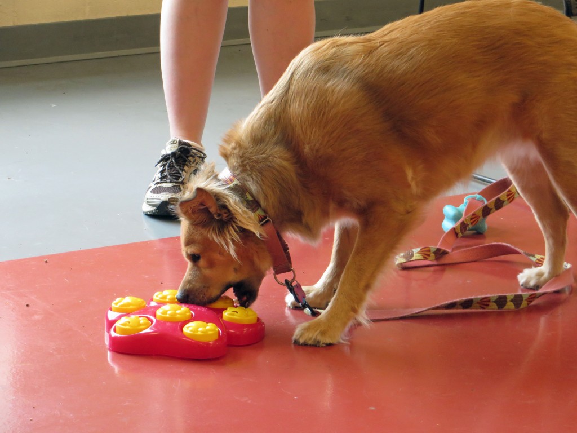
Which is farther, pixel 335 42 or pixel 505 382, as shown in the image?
pixel 335 42

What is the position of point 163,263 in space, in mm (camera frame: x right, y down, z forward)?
(-498, 187, 2664)

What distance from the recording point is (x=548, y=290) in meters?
2.32

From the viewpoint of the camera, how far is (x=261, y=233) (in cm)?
206

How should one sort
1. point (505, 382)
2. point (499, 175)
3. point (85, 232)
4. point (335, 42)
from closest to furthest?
point (505, 382), point (335, 42), point (85, 232), point (499, 175)

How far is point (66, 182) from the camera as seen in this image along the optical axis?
358 cm

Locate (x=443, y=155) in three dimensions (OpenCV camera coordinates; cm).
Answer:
(52, -20, 224)

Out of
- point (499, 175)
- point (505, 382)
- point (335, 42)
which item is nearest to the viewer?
point (505, 382)

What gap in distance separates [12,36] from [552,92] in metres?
5.20

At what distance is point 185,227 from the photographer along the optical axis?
2119 mm

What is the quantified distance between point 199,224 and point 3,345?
2.30 feet

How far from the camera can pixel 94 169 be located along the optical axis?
3.79 meters

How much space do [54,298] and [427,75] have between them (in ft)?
4.86

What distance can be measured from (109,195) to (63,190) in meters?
0.26

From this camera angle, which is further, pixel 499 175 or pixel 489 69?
pixel 499 175

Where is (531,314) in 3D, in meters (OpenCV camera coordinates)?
(0.82, 0.33, 2.26)

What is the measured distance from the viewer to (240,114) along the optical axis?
475 centimetres

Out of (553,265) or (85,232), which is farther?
(85,232)

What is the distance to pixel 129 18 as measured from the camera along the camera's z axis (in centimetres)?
631

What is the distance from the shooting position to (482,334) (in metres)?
2.14

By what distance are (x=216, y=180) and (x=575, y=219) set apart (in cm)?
186

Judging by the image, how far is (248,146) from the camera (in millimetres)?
2139

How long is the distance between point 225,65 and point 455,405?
493cm
